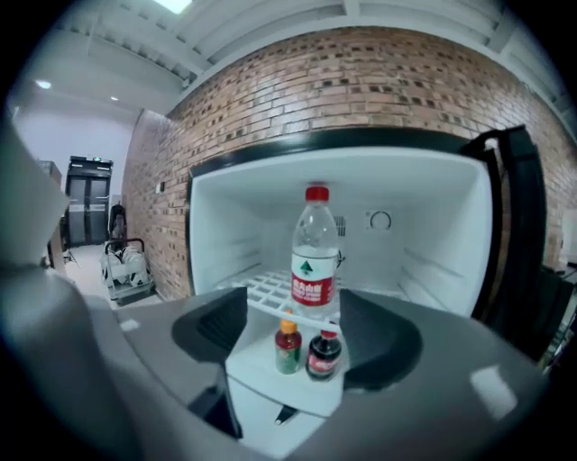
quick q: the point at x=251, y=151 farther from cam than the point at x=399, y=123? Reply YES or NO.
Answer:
NO.
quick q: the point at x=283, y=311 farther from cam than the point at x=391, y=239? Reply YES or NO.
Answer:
NO.
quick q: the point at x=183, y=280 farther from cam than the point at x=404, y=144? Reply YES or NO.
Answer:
YES.
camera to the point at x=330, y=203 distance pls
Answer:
30.4 cm.
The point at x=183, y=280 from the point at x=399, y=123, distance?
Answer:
168.8 cm.
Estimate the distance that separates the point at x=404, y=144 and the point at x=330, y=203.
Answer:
22.2 cm.
